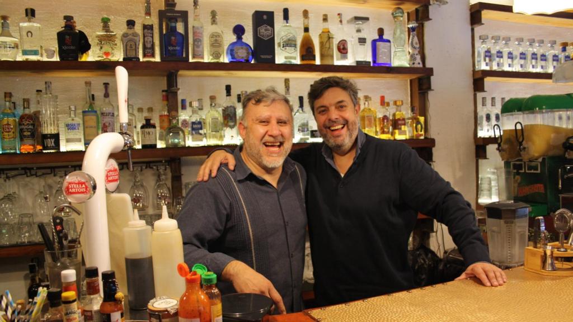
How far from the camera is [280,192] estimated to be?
1779mm

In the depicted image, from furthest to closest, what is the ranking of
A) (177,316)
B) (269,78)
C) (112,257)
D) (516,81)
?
1. (516,81)
2. (269,78)
3. (112,257)
4. (177,316)

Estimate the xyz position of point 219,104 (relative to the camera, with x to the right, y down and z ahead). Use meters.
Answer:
(-0.41, -0.34, 2.86)

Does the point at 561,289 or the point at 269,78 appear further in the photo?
the point at 269,78

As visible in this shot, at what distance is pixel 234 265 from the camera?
1411 mm

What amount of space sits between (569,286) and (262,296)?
90 centimetres

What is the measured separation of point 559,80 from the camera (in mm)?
2551

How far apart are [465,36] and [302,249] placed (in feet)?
7.90

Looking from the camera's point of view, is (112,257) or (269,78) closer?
(112,257)

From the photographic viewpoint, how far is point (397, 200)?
1.91 m

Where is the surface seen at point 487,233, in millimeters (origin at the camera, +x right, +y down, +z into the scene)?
(891, 323, 2092)

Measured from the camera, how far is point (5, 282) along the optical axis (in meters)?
2.50

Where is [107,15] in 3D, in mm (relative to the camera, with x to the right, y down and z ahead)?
(-1011, -824, 2670)

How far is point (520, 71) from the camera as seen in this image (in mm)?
3422

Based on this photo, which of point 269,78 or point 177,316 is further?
point 269,78

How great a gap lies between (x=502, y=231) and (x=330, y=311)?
111 cm

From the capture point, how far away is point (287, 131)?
180 cm

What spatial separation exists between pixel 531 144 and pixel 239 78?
182cm

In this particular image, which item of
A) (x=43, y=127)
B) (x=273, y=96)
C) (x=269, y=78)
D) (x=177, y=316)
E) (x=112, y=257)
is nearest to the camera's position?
(x=177, y=316)

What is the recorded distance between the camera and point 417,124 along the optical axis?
321 cm

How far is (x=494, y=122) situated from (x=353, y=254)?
2253 mm

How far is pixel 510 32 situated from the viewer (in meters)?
3.74

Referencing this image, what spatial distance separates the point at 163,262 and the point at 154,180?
1739mm
